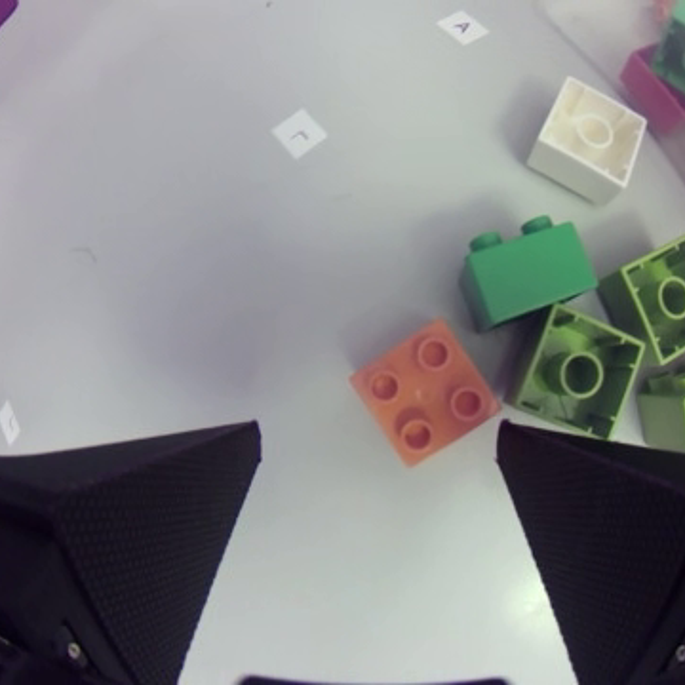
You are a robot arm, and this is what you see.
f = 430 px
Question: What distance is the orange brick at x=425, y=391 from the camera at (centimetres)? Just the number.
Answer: 11.7

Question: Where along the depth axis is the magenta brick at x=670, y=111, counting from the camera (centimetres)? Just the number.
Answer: 11.7

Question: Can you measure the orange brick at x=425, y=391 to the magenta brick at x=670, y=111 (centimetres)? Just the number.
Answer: 13.1

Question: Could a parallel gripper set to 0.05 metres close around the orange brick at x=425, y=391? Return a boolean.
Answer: true

